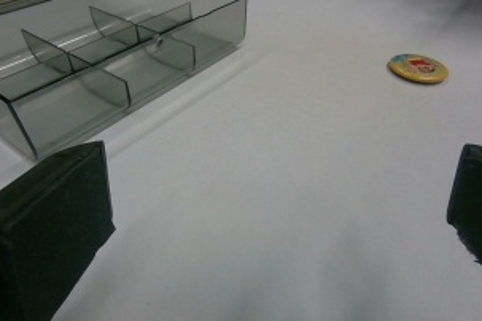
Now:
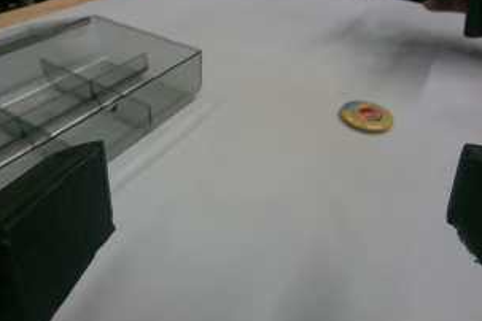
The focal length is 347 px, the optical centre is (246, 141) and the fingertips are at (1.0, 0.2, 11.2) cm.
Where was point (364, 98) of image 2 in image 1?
[416, 51]
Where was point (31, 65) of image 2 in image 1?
[81, 11]
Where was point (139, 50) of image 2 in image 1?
out of view
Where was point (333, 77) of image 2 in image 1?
[383, 32]
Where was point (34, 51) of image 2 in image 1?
out of view
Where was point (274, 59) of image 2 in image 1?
[321, 15]
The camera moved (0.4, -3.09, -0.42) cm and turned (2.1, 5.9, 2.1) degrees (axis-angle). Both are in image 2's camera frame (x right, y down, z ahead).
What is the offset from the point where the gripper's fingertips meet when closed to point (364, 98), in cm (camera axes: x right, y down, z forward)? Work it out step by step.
Same point in image 1: (416, 51)
Lens distortion: small
Without the rotation = (416, 51) rotated by (-2.1, -5.9, -2.1) degrees = (369, 63)
Parallax in y = 63 - 98 = -35 px
Pixels from centre = 63 - 141 = -78 px
Depth = (focal length * move down - pixels from centre * move ahead) / parallax = (347 * (-3.09) - (-78) * (-0.42)) / (-35) = (-1072.23 - 32.76) / (-35) = -1104.99 / (-35) = 31.6 cm
Right of the camera = (x - centre x) * depth / focal length = (364 - 246) * 31.6 / 347 = 10.7 cm
Down from the camera = (y - centre y) * depth / focal length = (98 - 141) * 31.6 / 347 = -3.9 cm
From the fingertips = (right, down, depth) - fingertips = (10.7, -3.9, 31.6) - (1.0, 0.2, 11.2) = (9.7, -4.1, 20.4) cm
Would the fingertips close on that exact spot? no
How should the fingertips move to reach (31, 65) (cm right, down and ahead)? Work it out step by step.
Same point in image 1: (81, 11)
Lens distortion: small
Without the rotation = (81, 11) rotated by (-2.1, -5.9, -2.1) degrees = (33, 25)
Parallax in y = 25 - 65 = -40 px
Pixels from centre = 25 - 141 = -116 px
Depth = (focal length * move down - pixels from centre * move ahead) / parallax = (347 * (-3.09) - (-116) * (-0.42)) / (-40) = (-1072.23 - 48.72) / (-40) = -1120.95 / (-40) = 28.0 cm
Right of the camera ≈ -17.6 cm
Down from the camera ≈ -6.2 cm
From the fingertips = (right, down, depth) - fingertips = (-17.6, -6.2, 28.0) - (1.0, 0.2, 11.2) = (-18.6, -6.4, 16.8) cm
Would the fingertips close on that exact spot? no
